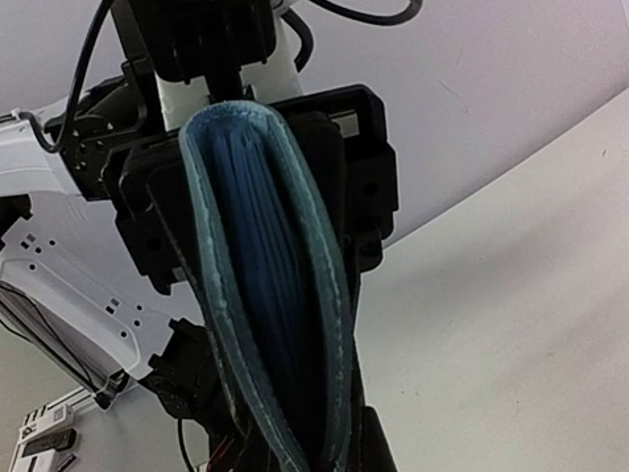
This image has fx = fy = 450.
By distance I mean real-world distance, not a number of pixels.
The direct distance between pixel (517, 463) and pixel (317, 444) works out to 0.342 meters.
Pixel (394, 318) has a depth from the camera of 0.538 meters.
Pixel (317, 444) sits 0.077 meters from the camera.
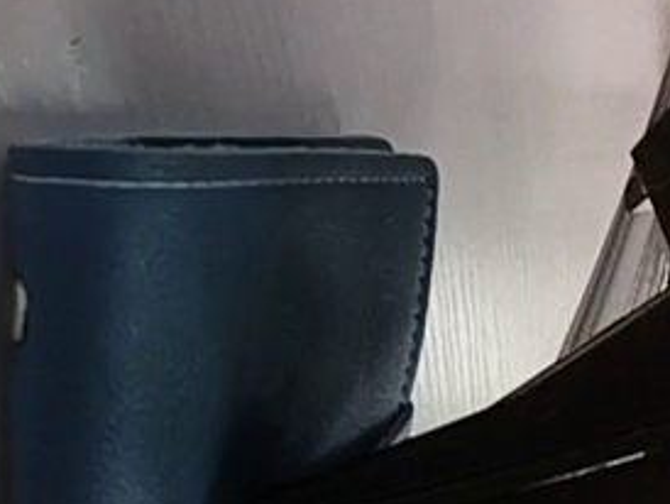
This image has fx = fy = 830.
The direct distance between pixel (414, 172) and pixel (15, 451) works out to 0.067 meters.
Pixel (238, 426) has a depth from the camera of 0.093 meters.
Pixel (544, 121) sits 0.243 meters from the camera.
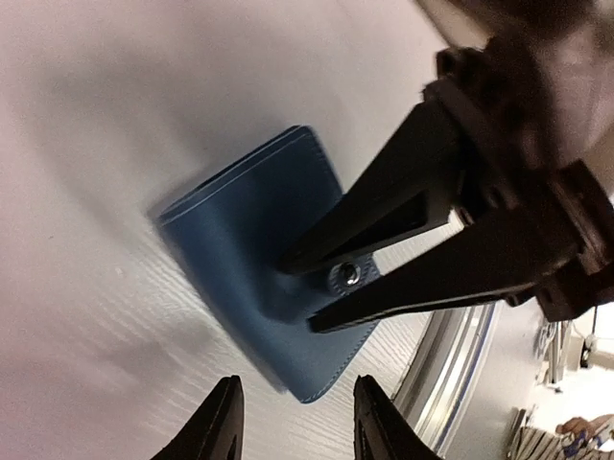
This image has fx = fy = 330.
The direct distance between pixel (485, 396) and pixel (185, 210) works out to 0.378 meters.
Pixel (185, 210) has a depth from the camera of 0.113 meters.
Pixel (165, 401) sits 0.110 meters from the camera.
